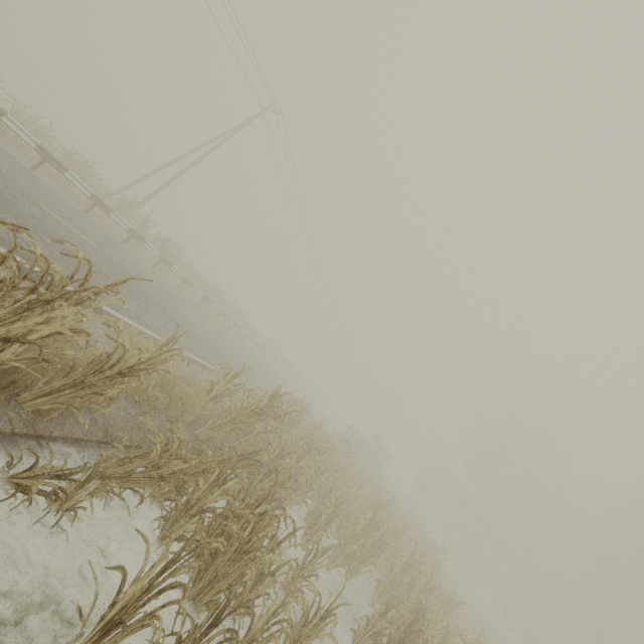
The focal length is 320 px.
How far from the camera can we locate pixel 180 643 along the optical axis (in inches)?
126

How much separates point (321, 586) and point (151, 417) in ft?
18.7

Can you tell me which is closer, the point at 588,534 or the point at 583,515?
the point at 588,534

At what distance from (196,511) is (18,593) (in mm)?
1733

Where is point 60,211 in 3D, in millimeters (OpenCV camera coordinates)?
(-7622, -3216, 9398)

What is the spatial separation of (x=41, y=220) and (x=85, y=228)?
2.89 metres

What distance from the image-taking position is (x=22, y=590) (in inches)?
125

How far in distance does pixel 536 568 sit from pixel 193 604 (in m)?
33.1

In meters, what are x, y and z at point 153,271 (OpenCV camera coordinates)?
(-8.08, -2.44, 15.44)

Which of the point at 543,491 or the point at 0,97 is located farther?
the point at 543,491

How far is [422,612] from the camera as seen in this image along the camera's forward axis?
25.5 feet

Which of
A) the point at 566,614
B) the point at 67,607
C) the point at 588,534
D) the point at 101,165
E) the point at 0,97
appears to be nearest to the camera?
the point at 67,607

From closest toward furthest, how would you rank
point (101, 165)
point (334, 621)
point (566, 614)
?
point (334, 621), point (566, 614), point (101, 165)

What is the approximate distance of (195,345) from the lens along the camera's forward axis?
38.0ft

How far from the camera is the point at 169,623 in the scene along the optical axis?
13.0ft

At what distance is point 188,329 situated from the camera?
40.3 ft

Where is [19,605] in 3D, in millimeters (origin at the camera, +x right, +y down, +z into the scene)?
(-2876, 2694, 3062)

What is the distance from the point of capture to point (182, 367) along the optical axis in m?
9.34

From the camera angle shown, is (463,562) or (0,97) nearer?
(0,97)

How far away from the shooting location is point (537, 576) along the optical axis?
87.3 feet
